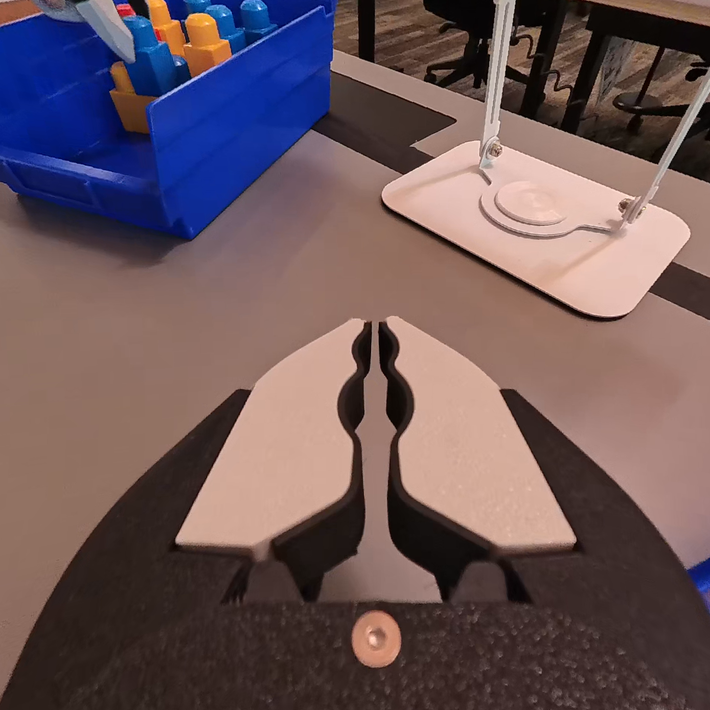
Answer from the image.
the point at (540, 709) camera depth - 4.4 cm.
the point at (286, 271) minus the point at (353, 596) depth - 13.1 cm.
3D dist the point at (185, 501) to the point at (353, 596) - 13.5 cm.
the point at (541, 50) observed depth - 159.9 cm.
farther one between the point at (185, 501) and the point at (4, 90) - The point at (4, 90).
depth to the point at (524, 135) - 43.9 cm.
